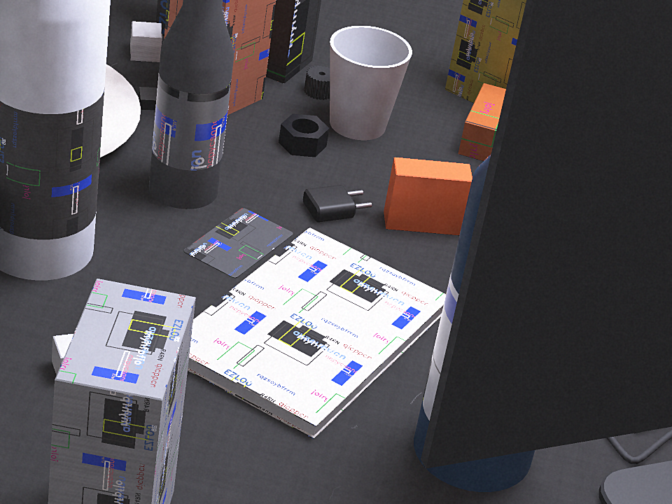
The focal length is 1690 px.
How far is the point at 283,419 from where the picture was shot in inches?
48.76

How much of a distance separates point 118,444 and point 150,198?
0.47m

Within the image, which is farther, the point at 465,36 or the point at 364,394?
the point at 465,36

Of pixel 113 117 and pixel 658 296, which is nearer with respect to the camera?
pixel 658 296

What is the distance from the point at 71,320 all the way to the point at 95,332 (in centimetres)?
28.1

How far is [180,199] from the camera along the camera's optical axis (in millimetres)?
1430

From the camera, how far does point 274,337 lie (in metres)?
1.29

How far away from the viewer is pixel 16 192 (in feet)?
4.21

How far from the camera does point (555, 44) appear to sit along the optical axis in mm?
849

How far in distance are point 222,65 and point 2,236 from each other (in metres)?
0.22

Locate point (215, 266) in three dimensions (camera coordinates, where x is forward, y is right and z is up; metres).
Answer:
(1.376, -0.099, -0.012)

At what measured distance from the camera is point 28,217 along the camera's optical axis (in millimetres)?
1295

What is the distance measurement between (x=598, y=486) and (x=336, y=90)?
1.590ft

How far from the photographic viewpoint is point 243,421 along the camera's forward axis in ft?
4.04

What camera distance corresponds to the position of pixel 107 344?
3.329ft

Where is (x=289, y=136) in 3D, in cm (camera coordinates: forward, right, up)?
(152.1, -4.2, 10.4)

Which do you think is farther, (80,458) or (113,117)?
(113,117)

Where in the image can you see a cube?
[145,41]
